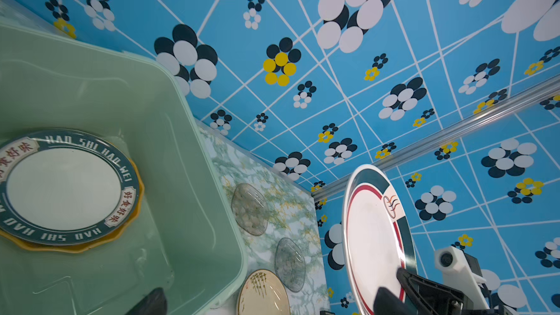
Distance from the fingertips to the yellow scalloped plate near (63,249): three hundred sixty-five millimetres.
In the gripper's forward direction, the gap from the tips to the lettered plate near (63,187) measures two hundred thirty-five millimetres.
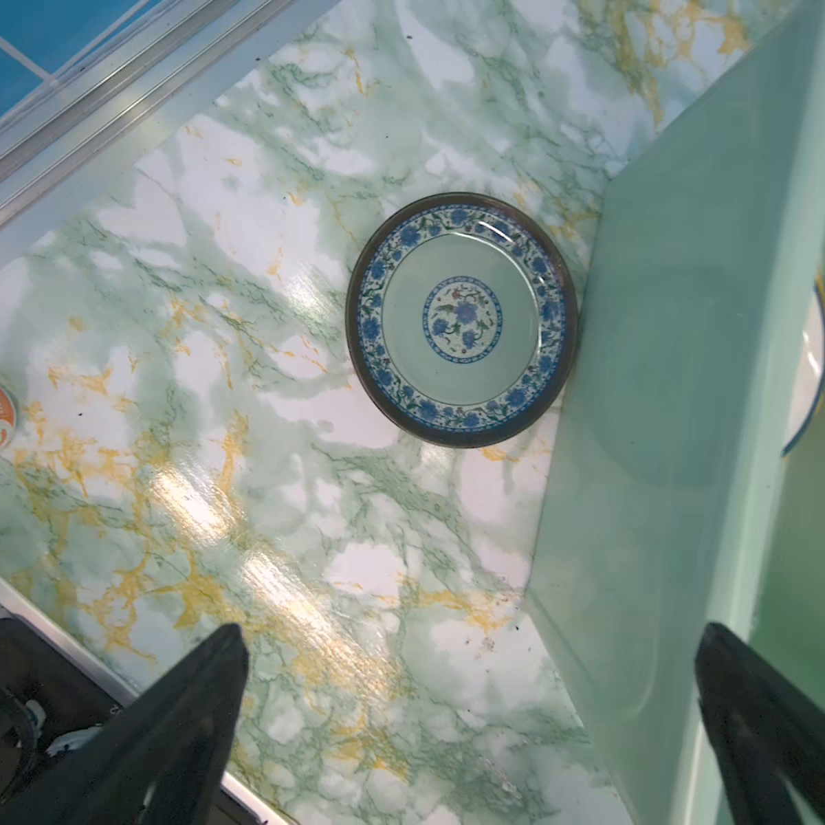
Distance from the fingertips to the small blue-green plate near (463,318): two hundred thirty-six millimetres.
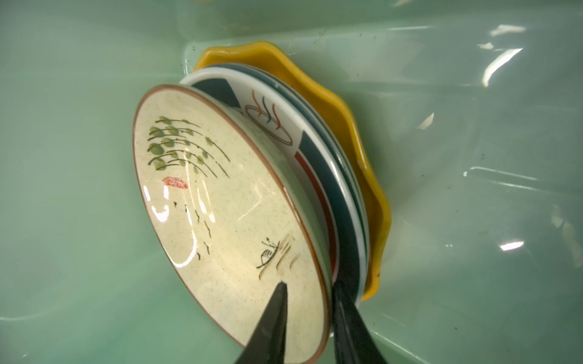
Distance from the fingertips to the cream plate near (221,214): eighty-two millimetres.
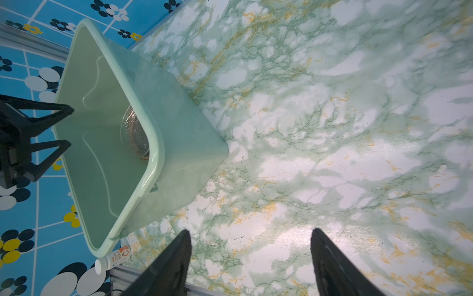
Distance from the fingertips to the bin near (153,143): one hundred sixty-five millimetres.
